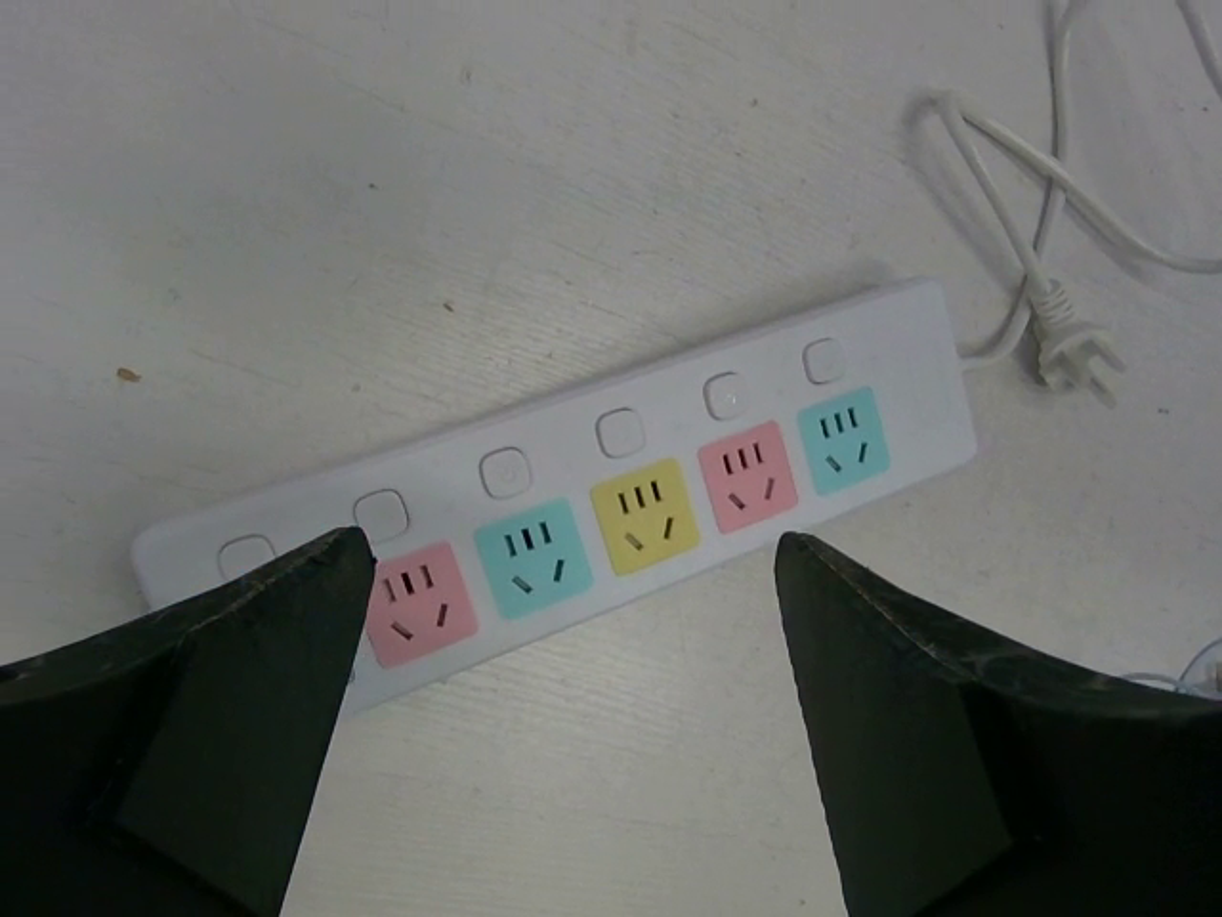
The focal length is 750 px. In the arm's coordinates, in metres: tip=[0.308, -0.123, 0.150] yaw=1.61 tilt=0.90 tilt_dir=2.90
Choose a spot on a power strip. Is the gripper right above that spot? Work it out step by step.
Power strip: pixel (527, 520)
Where the gripper would land: (479, 505)
Offset right in the picture ~ 0.017 m
Offset up in the picture ~ -0.006 m
Picture right, in the arm's axes = (cos(yaw), sin(yaw)) = (cos(1.61), sin(1.61)) = (-0.039, 0.999)
Picture up, in the arm's axes = (-sin(yaw), cos(yaw)) = (-0.999, -0.039)
Move = offset right * picture right + offset up * picture up = 0.017 * (-0.039, 0.999) + (-0.006) * (-0.999, -0.039) = (0.005, 0.017) m
Goal = tip + move = (0.308, -0.123) + (0.005, 0.017) = (0.313, -0.106) m
Distance to move = sqrt(0.005**2 + 0.017**2) = 0.018 m
Lined up (within 0.02 m)? 0.018 < 0.02, so yes
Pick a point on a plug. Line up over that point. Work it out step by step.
Plug: pixel (1075, 344)
Where the gripper would land: (479, 505)
Offset right in the picture ~ 0.259 m
Offset up in the picture ~ 0.063 m
Picture right, in the arm's axes = (cos(yaw), sin(yaw)) = (cos(1.61), sin(1.61)) = (-0.039, 0.999)
Picture up, in the arm's axes = (-sin(yaw), cos(yaw)) = (-0.999, -0.039)
Move = offset right * picture right + offset up * picture up = 0.259 * (-0.039, 0.999) + 0.063 * (-0.999, -0.039) = (-0.073, 0.256) m
Goal = tip + move = (0.308, -0.123) + (-0.073, 0.256) = (0.235, 0.133) m
Distance to move = sqrt((-0.073)**2 + 0.256**2) = 0.266 m
Lined up already (within 0.02 m)? 0.266 >= 0.02, so no
